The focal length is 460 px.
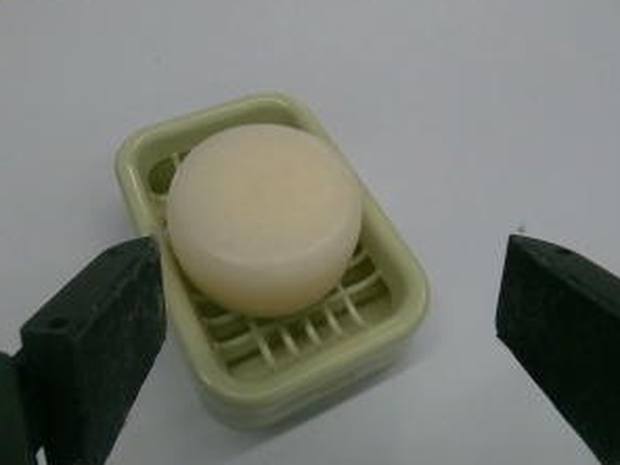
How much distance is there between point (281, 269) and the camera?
13.7 centimetres

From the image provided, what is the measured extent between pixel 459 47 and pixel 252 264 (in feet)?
0.714

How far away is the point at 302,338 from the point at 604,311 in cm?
9.5

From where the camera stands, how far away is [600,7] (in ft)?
1.038

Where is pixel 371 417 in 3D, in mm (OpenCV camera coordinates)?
(22, 66, 162)

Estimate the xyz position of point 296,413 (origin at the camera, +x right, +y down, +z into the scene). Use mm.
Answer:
(-5, 63, 158)

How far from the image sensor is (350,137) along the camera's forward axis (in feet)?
0.768

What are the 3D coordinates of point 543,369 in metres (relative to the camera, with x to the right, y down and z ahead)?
(0.044, 0.026, 0.087)

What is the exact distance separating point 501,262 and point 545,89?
0.413ft

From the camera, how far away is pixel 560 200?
223mm

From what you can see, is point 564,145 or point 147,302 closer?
point 147,302

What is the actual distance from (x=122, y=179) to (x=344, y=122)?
0.119 m

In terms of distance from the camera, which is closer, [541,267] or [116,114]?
[541,267]

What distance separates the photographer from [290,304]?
0.143 metres

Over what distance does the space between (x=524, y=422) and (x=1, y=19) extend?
344 mm

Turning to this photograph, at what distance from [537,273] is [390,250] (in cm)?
7.6

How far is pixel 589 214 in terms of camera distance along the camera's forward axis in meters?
0.220

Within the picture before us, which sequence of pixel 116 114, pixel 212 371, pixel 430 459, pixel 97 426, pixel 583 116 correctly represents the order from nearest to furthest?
pixel 97 426 < pixel 212 371 < pixel 430 459 < pixel 116 114 < pixel 583 116

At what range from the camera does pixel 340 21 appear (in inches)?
11.27

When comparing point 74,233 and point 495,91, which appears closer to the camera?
point 74,233

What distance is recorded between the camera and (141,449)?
14.9cm

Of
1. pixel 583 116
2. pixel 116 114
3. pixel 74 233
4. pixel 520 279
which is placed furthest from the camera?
pixel 583 116

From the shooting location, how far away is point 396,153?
23.1cm
